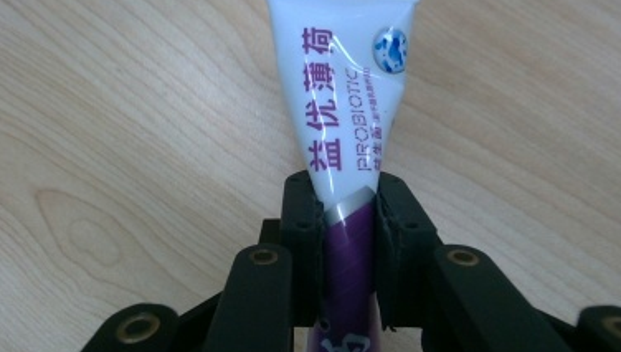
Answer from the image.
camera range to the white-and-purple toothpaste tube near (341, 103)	85 mm
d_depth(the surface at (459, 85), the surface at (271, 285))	88 mm
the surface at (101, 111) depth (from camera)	150 mm
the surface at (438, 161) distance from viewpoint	144 mm
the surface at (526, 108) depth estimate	148 mm
